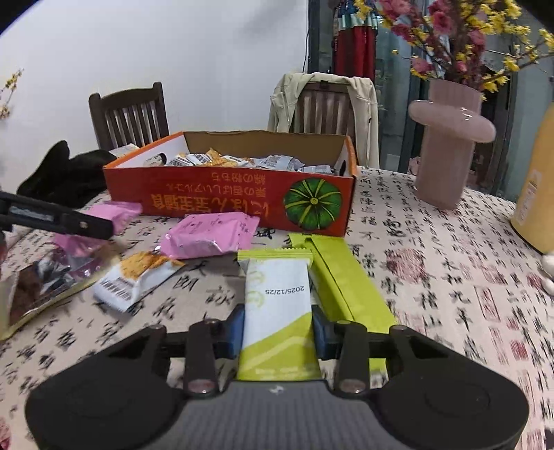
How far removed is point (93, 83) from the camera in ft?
1.940

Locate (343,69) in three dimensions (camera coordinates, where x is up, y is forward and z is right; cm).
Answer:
(88.0, 99.9, 31.7)

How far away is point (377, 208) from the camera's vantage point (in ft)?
1.058

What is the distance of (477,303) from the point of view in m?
0.182

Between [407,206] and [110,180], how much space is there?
41.5cm

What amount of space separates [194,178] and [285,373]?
0.224 m

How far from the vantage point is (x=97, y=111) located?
634mm

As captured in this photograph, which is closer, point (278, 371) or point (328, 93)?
point (278, 371)

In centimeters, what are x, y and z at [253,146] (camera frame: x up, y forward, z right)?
(18.6, 43.9, -4.4)

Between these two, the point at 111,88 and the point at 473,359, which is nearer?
the point at 473,359

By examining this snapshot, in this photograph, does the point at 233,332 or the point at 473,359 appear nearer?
the point at 233,332

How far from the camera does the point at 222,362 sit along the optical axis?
136 mm

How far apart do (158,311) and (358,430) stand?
0.177 m

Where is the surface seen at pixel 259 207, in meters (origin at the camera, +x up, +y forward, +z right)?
(0.043, 0.262, -0.019)

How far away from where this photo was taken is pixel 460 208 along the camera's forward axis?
34.3cm

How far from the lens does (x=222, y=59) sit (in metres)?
1.361

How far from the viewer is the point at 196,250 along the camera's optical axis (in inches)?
8.44

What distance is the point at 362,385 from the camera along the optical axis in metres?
0.057

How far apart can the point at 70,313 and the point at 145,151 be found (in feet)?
0.948

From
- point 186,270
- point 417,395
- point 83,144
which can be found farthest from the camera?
point 83,144

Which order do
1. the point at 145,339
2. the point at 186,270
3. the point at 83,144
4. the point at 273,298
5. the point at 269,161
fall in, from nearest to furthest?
the point at 145,339 < the point at 273,298 < the point at 186,270 < the point at 269,161 < the point at 83,144

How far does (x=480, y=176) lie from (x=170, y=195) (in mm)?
3791

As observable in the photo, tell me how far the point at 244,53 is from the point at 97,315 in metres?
1.801
